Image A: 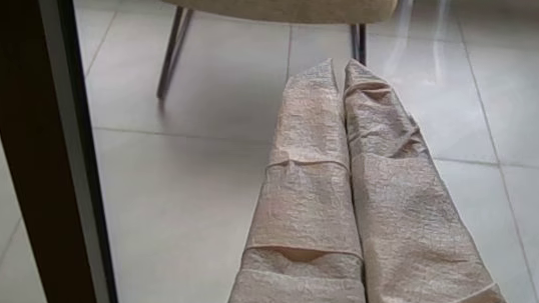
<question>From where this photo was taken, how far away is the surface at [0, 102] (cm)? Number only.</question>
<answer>74.4</answer>
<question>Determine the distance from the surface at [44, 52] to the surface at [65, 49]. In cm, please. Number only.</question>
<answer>4.3</answer>
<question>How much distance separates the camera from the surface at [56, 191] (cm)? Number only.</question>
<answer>83.6</answer>
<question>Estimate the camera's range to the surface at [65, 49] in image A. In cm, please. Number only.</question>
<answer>73.6</answer>
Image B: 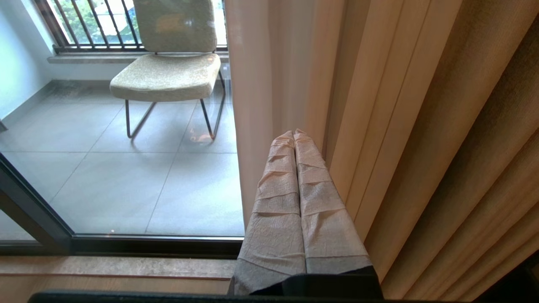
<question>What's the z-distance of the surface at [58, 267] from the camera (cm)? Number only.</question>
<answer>113.2</answer>
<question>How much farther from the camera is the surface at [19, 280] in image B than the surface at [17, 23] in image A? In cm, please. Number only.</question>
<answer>42.3</answer>
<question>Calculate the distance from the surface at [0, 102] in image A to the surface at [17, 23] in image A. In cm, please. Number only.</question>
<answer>11.4</answer>
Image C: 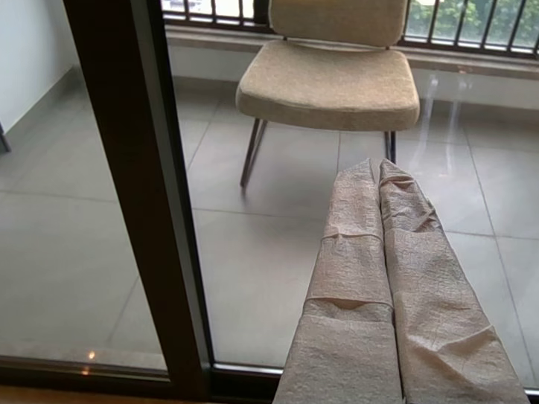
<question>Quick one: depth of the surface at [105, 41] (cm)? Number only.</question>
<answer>62.3</answer>
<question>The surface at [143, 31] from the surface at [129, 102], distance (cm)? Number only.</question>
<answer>9.5</answer>
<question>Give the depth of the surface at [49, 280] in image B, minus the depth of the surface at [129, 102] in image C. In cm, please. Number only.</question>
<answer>42.5</answer>
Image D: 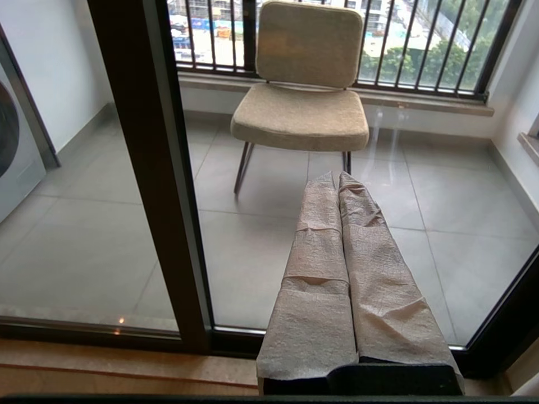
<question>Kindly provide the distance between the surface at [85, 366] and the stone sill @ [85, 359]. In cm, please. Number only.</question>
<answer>1.9</answer>
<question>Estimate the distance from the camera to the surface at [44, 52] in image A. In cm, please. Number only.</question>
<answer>69.5</answer>
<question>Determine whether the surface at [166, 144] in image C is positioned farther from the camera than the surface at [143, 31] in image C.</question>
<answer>Yes</answer>
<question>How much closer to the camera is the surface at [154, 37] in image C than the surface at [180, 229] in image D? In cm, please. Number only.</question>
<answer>15.7</answer>
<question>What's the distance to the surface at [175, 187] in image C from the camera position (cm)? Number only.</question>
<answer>79.0</answer>
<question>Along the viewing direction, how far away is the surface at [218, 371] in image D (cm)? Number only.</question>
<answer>112.5</answer>
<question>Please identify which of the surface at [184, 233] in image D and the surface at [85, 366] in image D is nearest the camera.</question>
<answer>surface at [184, 233] in image D</answer>
